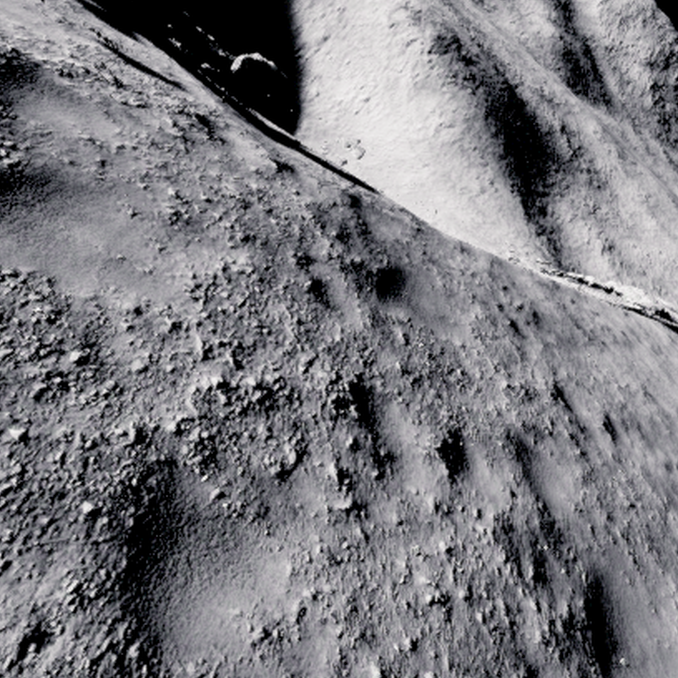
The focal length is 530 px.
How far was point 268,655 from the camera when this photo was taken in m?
2.58

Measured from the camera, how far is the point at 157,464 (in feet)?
9.65

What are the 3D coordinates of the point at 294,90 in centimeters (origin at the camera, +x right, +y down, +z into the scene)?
(-532, -2977, 6839)

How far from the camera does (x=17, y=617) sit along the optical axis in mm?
2082

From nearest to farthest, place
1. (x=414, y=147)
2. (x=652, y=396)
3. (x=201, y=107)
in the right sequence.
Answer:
(x=201, y=107), (x=652, y=396), (x=414, y=147)

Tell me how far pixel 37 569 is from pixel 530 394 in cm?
592

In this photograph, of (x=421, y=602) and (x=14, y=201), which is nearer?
(x=421, y=602)

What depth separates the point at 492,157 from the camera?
73384 millimetres

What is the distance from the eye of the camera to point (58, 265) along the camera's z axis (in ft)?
11.5

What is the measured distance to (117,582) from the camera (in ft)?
7.86

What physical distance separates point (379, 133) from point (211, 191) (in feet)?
220

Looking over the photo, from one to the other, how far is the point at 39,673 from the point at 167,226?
3.35 m

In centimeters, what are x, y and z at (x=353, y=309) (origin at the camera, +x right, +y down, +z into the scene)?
(15, -26, 543)

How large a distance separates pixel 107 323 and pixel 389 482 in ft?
7.58

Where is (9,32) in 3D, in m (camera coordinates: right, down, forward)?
(-3.16, -2.89, 5.42)

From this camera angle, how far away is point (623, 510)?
619 centimetres

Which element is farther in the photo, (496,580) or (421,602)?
(496,580)

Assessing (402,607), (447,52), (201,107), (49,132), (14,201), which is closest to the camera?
(402,607)

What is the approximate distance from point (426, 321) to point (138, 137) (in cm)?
356

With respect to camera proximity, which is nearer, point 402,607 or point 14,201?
point 402,607

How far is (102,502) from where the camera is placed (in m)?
2.61

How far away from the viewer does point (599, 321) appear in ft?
41.1

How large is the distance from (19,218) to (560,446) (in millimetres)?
5863
